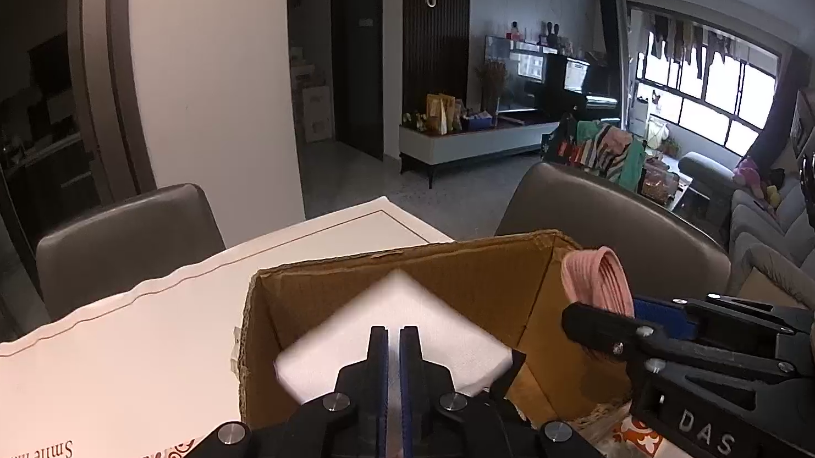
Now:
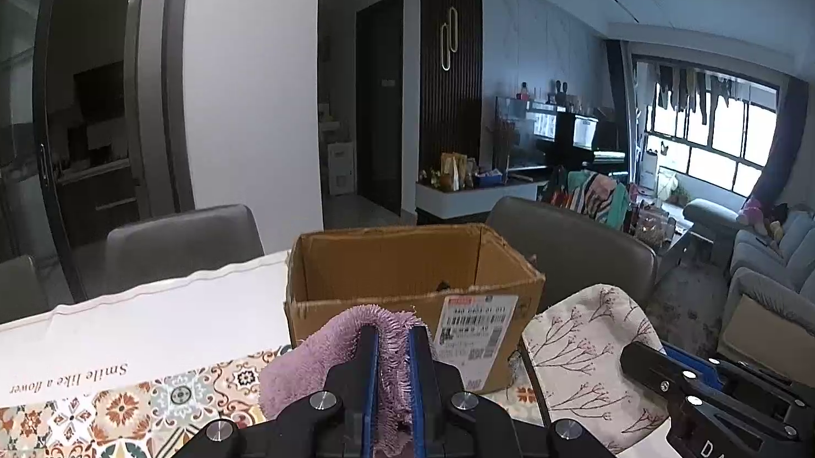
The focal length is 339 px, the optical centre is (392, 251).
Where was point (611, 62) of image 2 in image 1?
[604, 7]
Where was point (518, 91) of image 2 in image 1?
[508, 31]
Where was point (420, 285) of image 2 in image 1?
hidden
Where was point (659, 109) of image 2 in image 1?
[652, 58]
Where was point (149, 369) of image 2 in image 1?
[97, 452]
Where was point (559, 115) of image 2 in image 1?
[550, 56]
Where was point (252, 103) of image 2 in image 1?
[211, 50]
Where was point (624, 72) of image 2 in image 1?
[618, 18]
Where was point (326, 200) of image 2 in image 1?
[303, 148]
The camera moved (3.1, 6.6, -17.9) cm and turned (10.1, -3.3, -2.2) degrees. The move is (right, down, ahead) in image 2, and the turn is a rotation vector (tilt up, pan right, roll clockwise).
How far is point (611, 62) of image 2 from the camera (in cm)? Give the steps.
In image 1: (604, 7)
Lens distortion: too large to triangulate
Depth by eye: about 339.7 cm
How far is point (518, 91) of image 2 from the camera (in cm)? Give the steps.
In image 1: (508, 31)
Lens distortion: too large to triangulate
Depth by eye: about 291.9 cm
